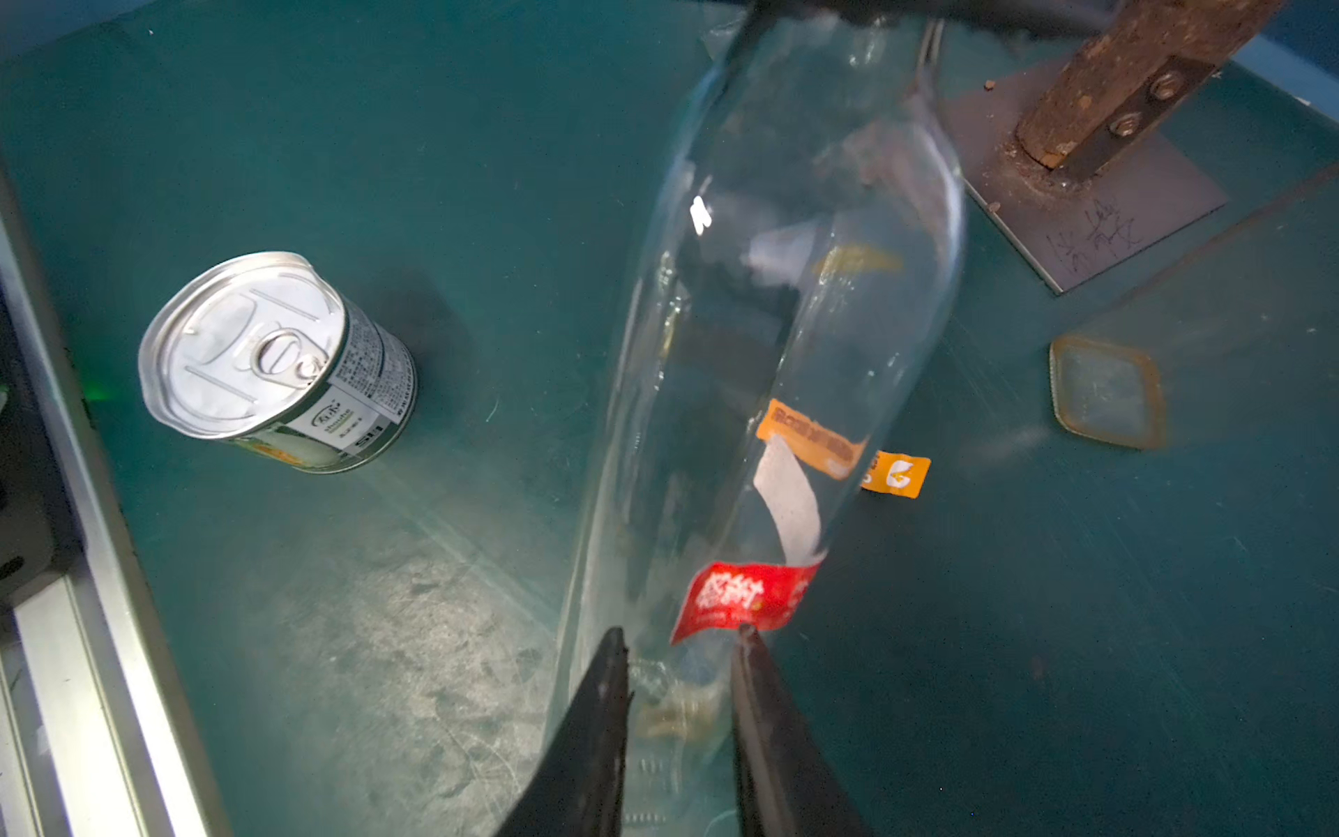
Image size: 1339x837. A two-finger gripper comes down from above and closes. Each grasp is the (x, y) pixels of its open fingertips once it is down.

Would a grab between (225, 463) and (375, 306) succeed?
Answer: Yes

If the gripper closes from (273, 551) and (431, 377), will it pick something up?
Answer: No

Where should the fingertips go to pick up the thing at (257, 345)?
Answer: [[228, 463], [367, 299]]

